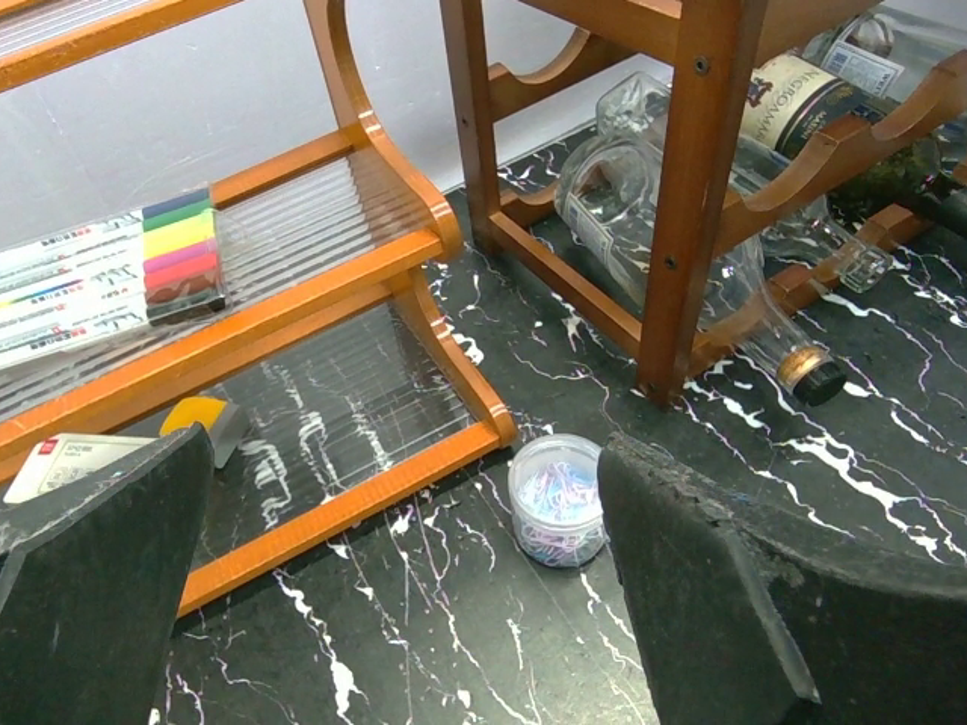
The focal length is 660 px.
(1) Coming at the black cap near 819,385 from the side opposite the gripper: is that from the left or right in the image?
Solution: right
(2) If the black cap near 819,385 switched sides relative to the gripper, would it end up on the camera's left?
Solution: yes
(3) Sorting the image centre and the rack near 712,37 by x ascending, which comes first, the object or the centre?
Solution: the centre
